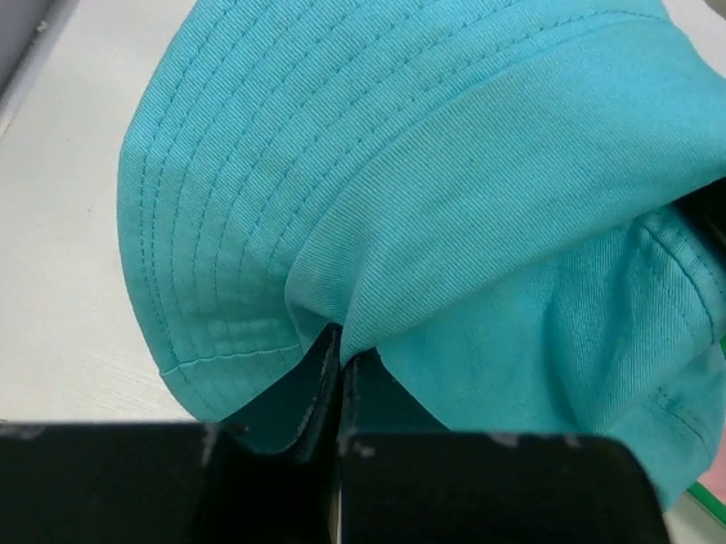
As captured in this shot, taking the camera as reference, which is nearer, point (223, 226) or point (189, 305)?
point (223, 226)

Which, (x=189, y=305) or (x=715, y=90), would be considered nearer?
(x=715, y=90)

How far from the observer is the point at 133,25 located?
0.396m

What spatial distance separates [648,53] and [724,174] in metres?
0.035

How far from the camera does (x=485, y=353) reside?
0.171m

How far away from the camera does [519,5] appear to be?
0.316 ft

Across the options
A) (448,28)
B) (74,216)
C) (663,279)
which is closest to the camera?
(448,28)

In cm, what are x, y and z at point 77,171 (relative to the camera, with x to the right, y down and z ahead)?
(-21.5, -7.6, 38.1)

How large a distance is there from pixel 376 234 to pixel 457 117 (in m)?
0.029

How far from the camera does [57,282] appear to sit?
0.372m

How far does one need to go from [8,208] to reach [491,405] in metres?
0.373

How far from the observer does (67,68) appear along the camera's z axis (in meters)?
0.384

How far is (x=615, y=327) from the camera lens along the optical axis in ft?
0.487

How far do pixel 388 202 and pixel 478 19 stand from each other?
0.039m

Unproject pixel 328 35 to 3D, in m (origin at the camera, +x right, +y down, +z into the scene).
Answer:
(-0.007, -0.048, 0.101)

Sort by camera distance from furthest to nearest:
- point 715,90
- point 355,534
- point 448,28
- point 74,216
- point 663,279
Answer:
point 74,216, point 663,279, point 715,90, point 448,28, point 355,534

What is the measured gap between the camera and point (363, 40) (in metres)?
0.100

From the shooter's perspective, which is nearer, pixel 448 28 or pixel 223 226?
pixel 448 28

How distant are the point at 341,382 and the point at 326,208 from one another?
0.123ft

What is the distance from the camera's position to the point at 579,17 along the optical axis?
0.324ft

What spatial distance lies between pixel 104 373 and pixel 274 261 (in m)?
0.311

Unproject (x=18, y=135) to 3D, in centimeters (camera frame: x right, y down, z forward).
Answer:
(-25.6, -10.1, 37.4)

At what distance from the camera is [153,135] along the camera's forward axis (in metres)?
0.116
